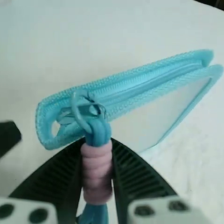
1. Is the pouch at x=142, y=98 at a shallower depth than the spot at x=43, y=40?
Yes
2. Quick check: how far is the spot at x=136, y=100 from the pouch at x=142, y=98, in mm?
4 millimetres
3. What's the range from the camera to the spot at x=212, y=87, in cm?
34.5 centimetres
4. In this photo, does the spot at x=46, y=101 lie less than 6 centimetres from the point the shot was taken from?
No
